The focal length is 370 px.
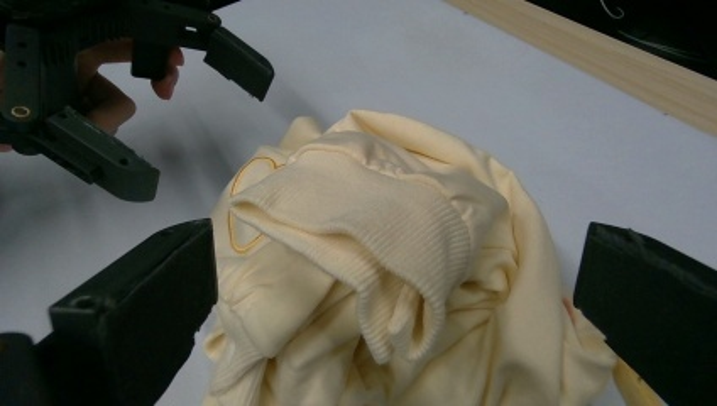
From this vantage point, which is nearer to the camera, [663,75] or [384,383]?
[384,383]

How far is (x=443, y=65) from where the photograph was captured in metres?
0.314

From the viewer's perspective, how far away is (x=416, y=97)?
0.294 metres

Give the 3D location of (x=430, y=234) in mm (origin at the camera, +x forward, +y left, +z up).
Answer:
(112, -22, -9)

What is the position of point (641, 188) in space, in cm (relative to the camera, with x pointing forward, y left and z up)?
(22.3, -17.4, 0.9)

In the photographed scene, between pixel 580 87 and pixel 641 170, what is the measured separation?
8.5cm

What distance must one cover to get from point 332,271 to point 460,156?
87 mm

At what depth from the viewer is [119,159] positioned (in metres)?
0.141

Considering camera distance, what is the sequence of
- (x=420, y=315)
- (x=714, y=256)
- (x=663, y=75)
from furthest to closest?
(x=663, y=75) > (x=714, y=256) > (x=420, y=315)

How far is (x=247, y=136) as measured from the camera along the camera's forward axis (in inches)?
11.33

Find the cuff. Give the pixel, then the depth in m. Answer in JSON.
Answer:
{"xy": [398, 235], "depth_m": 0.108}

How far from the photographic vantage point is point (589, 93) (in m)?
0.275

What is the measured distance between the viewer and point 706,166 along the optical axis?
0.226m

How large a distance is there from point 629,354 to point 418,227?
0.189 feet

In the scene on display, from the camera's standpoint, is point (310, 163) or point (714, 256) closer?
point (310, 163)

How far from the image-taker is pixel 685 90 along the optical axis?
11.62 inches

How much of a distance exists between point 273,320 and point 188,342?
49 millimetres

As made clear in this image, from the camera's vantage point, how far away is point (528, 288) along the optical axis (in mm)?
132
